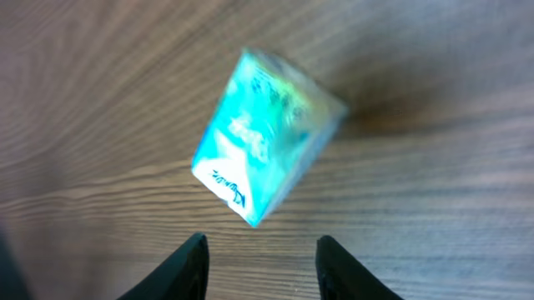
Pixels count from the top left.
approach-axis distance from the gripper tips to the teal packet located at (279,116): 38 mm
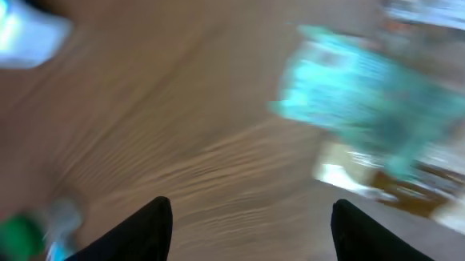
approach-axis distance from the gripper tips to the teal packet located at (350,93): 154 mm
